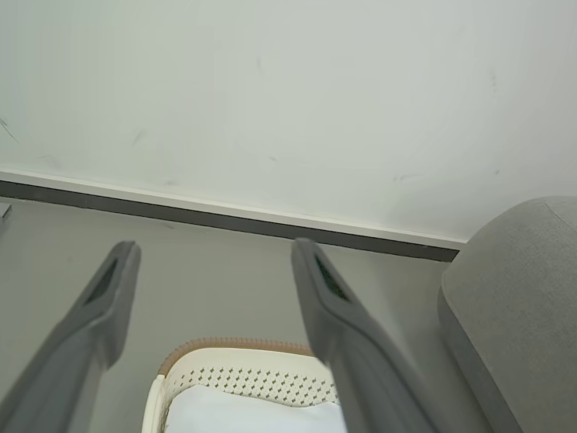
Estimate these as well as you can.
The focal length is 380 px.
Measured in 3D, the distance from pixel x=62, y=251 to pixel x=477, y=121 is 0.856 meters.
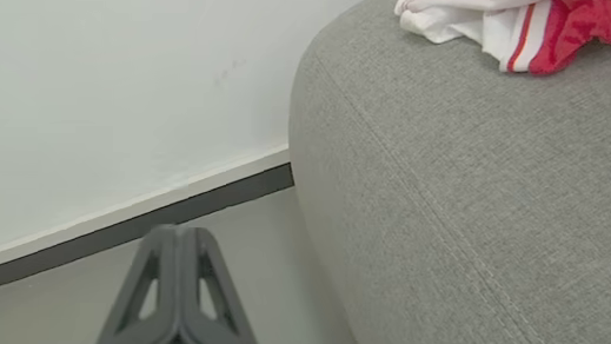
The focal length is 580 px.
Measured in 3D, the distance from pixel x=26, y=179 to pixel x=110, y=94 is 0.178 meters.
